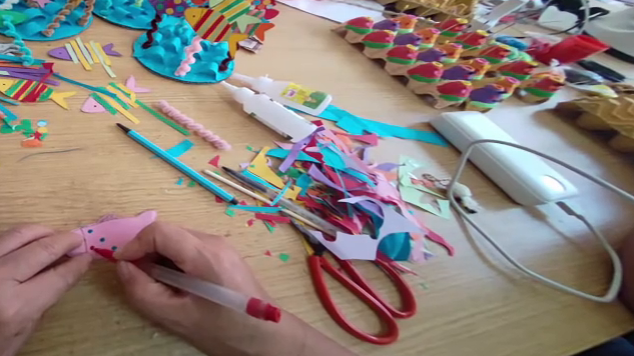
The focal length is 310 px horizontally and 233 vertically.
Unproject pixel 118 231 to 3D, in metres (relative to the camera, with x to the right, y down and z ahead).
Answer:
(-0.136, 0.062, 0.223)

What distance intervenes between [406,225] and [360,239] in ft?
0.197

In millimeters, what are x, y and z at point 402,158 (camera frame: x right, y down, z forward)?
(86, -33, 461)

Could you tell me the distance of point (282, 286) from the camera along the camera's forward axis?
290 mm

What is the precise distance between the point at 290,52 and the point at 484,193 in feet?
1.038

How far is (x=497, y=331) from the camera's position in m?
0.393

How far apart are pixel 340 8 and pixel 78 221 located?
69.1 cm

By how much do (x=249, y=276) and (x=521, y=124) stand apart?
0.586 metres

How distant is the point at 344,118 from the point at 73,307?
1.232ft

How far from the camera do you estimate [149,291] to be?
18.1 cm

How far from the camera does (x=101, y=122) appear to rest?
246 millimetres

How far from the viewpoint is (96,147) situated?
0.235m

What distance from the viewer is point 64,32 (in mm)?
256

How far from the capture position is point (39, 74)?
0.217 m

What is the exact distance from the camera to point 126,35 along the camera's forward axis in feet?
1.031

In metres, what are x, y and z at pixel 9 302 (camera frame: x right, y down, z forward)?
(-0.132, 0.085, 0.123)

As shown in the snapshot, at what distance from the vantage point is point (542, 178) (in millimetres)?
524
